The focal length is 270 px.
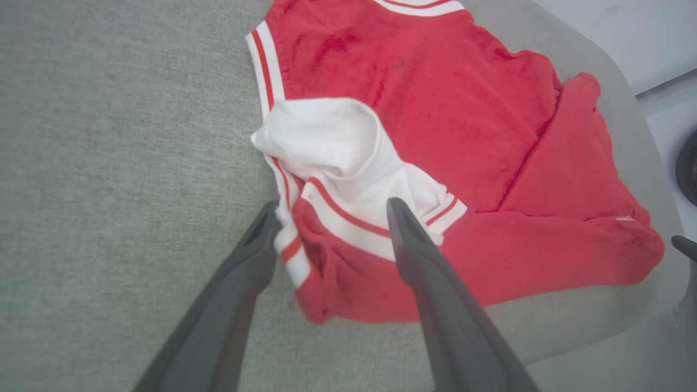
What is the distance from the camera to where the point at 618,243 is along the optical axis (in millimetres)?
263

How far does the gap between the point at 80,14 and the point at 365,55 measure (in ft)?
0.561

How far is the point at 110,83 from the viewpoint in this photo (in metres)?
0.134

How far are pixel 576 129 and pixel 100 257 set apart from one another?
402mm

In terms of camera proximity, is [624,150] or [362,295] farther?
[624,150]

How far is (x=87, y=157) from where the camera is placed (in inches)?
4.82

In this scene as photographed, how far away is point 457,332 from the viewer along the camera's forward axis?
2.29 inches

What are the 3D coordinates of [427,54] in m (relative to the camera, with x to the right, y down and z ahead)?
(0.066, -0.109, 0.222)

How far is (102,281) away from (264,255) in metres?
0.097

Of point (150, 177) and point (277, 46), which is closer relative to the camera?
point (150, 177)

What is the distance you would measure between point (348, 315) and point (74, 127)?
0.564 feet

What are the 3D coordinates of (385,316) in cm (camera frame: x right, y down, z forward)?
(2.3, 8.0, 16.1)

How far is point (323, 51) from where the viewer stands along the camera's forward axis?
180 mm

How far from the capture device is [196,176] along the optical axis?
139 mm

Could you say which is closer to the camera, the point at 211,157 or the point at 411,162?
the point at 211,157

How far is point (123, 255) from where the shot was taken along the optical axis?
4.76 inches

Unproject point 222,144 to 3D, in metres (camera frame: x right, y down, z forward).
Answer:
(-0.070, -0.023, 0.148)

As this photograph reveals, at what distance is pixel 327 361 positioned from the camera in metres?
0.150

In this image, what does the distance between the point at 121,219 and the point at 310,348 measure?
117mm

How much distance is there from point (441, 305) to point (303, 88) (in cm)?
14.9

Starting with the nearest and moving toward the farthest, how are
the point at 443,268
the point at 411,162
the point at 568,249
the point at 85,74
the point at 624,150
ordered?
the point at 443,268 < the point at 85,74 < the point at 411,162 < the point at 568,249 < the point at 624,150

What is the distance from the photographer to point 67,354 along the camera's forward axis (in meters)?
0.106

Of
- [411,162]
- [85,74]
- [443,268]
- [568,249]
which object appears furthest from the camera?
[568,249]
